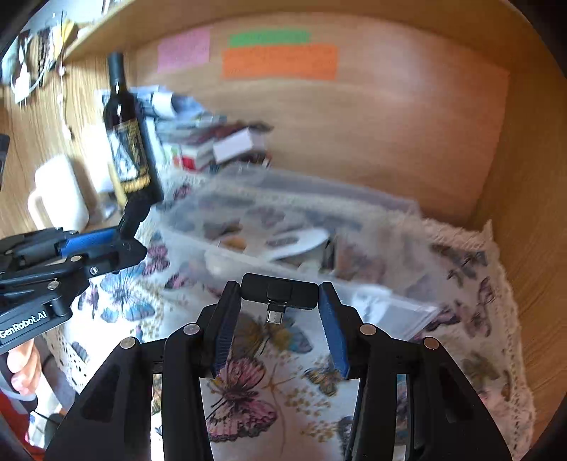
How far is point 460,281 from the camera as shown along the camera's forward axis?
21.8cm

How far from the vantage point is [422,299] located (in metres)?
0.207

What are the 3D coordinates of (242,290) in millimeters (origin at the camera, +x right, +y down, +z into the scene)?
(-19, 29, 114)

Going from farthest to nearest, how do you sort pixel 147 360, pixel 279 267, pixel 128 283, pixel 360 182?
pixel 360 182, pixel 128 283, pixel 279 267, pixel 147 360

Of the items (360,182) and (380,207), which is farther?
(360,182)

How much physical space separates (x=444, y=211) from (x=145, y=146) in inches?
21.56

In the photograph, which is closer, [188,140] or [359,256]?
[359,256]

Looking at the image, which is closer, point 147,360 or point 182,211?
point 147,360

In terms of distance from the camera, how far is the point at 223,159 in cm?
34.3

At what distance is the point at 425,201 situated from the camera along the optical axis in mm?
340

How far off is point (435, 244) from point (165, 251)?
390mm

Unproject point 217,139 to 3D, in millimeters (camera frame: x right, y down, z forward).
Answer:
(-102, -160, 331)

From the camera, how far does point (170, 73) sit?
332 millimetres

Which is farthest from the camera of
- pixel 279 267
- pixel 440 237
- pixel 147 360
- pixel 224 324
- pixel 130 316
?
pixel 440 237

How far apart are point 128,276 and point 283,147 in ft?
1.082

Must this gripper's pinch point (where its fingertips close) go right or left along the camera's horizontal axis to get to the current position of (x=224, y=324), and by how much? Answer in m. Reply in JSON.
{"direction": "left", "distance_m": 0.023}

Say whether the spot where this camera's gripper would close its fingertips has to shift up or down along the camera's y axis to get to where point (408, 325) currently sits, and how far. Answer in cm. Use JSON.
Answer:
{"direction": "down", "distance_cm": 3.7}

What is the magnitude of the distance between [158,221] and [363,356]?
12.64 inches

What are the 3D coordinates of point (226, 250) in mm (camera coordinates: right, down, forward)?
(-40, 12, 164)

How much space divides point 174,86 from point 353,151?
1.296 feet

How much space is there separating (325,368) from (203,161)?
0.347m

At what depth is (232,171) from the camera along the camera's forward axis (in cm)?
29.6

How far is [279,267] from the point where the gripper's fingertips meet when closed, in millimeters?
26

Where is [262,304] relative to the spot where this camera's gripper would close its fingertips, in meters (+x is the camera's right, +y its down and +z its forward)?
(-0.017, 0.032, 0.078)

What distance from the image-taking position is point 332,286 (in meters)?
0.109

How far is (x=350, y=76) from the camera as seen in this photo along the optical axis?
0.263m

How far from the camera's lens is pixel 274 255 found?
9.19 inches
